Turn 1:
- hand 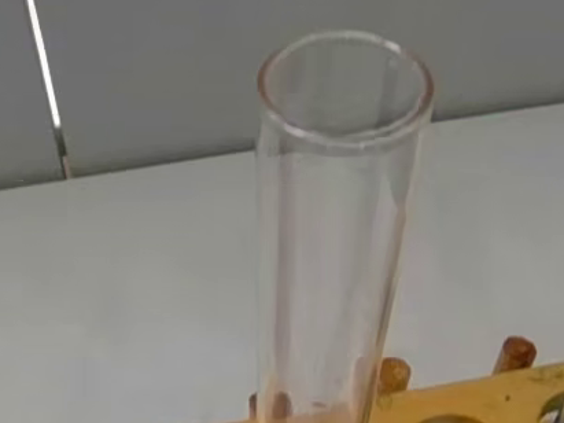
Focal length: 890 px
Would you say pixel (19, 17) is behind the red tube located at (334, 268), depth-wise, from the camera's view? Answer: Yes
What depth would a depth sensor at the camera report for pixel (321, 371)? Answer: Estimated at 5.0 inches.
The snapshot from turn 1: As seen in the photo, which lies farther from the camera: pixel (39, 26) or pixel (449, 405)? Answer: Pixel (39, 26) is further.
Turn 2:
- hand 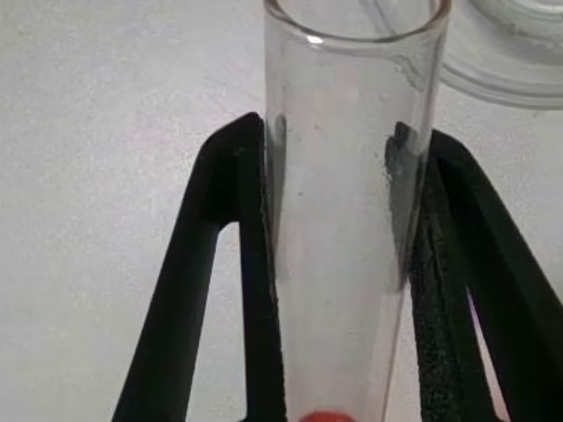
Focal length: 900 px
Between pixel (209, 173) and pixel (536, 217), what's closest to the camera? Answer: Pixel (209, 173), I think.
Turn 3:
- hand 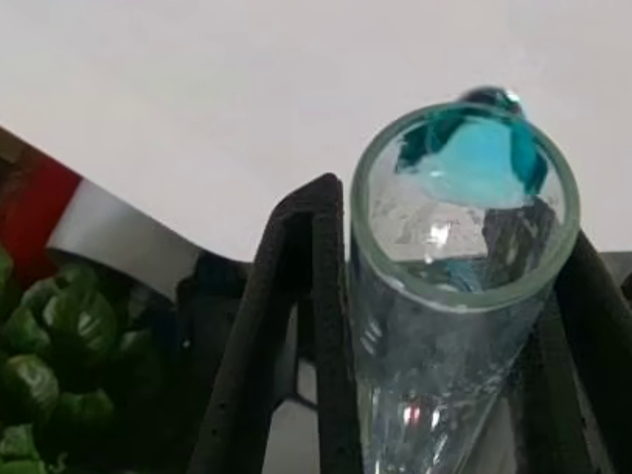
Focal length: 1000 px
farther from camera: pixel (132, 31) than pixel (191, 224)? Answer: No
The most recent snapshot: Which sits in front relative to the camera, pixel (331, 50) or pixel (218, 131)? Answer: Pixel (331, 50) is nearer.
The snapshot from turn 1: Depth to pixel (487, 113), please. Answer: It's 16.2 inches away.
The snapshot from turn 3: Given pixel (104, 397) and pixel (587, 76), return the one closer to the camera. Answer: Going with pixel (587, 76).
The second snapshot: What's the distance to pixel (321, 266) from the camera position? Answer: I'd estimate 4.7 inches.
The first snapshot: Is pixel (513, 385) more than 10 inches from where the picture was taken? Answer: No
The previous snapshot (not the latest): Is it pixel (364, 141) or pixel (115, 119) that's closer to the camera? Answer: Pixel (364, 141) is in front.
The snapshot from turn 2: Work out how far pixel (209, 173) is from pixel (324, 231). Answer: Approximately 0.7 inches.
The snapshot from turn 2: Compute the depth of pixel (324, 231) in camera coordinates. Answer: 4.6 inches, roughly.
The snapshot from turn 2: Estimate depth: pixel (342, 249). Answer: Looks like 4.6 inches.
